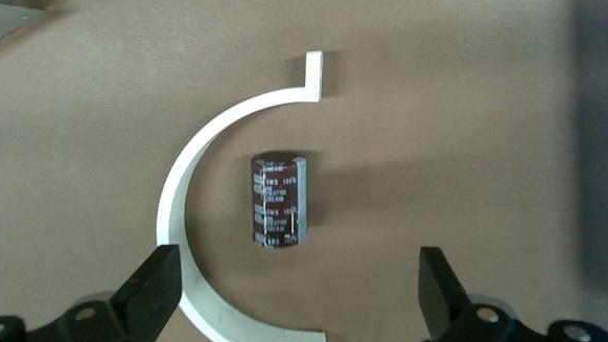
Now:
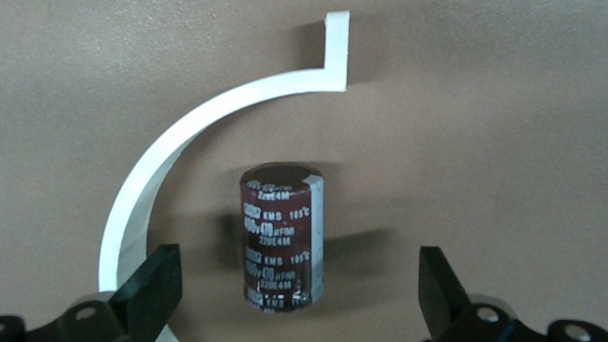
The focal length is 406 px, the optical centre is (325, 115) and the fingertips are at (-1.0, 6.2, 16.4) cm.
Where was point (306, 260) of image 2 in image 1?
[294, 213]
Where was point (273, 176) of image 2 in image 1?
[272, 157]
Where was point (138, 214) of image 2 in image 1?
[182, 187]
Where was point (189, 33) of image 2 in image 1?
[217, 63]
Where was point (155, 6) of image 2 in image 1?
[194, 45]
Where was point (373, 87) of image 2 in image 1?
[340, 99]
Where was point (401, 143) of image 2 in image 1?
[361, 136]
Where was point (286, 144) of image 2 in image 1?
[282, 137]
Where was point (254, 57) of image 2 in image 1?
[260, 78]
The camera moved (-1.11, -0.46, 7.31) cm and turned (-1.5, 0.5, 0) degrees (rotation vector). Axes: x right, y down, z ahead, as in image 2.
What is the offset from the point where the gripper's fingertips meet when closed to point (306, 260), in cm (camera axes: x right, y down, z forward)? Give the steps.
Same point in image 1: (294, 213)
Lens distortion: small
Without the rotation = (294, 213) rotated by (1.5, -0.5, 0) degrees = (291, 202)
Parallax in y = 202 − 260 = -58 px
Pixels from centre = 202 − 115 = 87 px
Depth = (focal length × move down − pixels from centre × move ahead) ÷ parallax = (406 × (-0.46) − 87 × 7.31) ÷ (-58) = (-186.76 − 635.97) ÷ (-58) = -822.73 ÷ (-58) = 14.2 cm
Right of the camera = (x − centre x) × depth ÷ focal length = (306 − 325) × 14.2 ÷ 406 = -0.7 cm
Down from the camera = (y − centre y) × depth ÷ focal length = (260 − 115) × 14.2 ÷ 406 = 5.1 cm
From the fingertips = (right, down, depth) − fingertips = (-0.7, 5.1, 14.2) − (-1.0, 6.2, 16.4) = (0.3, -1.1, -2.2) cm
Would the fingertips close on that exact spot? maybe
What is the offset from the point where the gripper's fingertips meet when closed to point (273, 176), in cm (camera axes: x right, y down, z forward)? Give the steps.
Same point in image 1: (272, 157)
Lens distortion: small
Without the rotation = (272, 157) rotated by (1.5, -0.5, 0) degrees = (269, 146)
Parallax in y = 146 − 176 = -30 px
Pixels from centre = 146 − 115 = 31 px
Depth = (focal length × move down − pixels from centre × move ahead) ÷ parallax = (406 × (-0.46) − 31 × 7.31) ÷ (-30) = (-186.76 − 226.61) ÷ (-30) = -413.37 ÷ (-30) = 13.8 cm
Right of the camera = (x − centre x) × depth ÷ focal length = (273 − 325) × 13.8 ÷ 406 = -1.8 cm
Down from the camera = (y − centre y) × depth ÷ focal length = (176 − 115) × 13.8 ÷ 406 = 2.1 cm
From the fingertips = (right, down, depth) − fingertips = (-1.8, 2.1, 13.8) − (-1.0, 6.2, 16.4) = (-0.8, -4.1, -2.6) cm
Would the fingertips close on that exact spot? no
